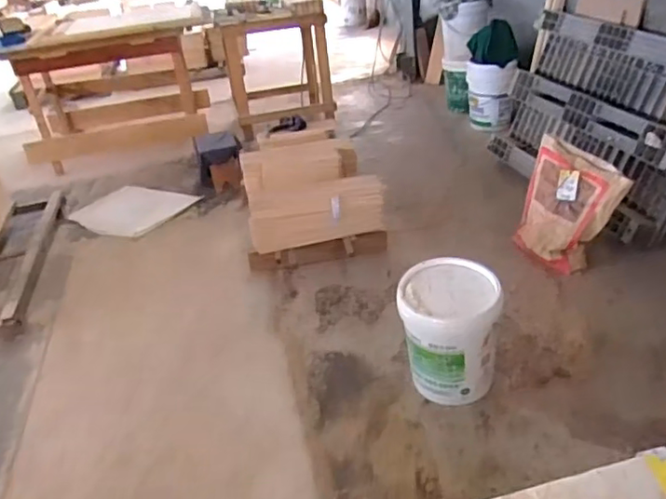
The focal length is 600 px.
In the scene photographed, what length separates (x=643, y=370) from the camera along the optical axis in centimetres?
176.1

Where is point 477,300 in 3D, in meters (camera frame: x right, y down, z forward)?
(0.402, 0.141, 1.656)

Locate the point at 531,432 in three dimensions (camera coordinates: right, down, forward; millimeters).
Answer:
(572, 528, 1707)

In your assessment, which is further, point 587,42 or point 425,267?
point 587,42

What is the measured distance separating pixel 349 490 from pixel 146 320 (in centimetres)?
122.7

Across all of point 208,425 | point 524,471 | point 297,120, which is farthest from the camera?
point 297,120

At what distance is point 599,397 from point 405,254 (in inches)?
39.02

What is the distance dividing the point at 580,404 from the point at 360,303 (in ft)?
2.762

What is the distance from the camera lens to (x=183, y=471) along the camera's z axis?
169.0cm

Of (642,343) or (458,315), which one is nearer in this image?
(458,315)

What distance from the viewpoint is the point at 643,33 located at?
7.712 ft

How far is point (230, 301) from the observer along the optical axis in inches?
93.94

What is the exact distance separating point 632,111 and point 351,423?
5.498 feet

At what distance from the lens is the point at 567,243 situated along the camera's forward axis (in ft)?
7.390

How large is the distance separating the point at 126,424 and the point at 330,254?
0.970 meters

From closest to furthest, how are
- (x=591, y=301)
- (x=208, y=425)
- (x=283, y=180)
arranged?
1. (x=208, y=425)
2. (x=591, y=301)
3. (x=283, y=180)

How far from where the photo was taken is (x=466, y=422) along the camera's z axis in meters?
1.737

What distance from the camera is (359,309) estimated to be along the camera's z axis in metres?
2.217

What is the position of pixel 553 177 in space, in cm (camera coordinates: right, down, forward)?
(85.2, -27.9, 228.1)

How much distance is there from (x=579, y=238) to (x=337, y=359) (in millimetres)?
1028

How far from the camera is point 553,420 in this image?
1714 mm

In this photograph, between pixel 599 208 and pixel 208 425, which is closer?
pixel 208 425

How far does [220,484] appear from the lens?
1639mm
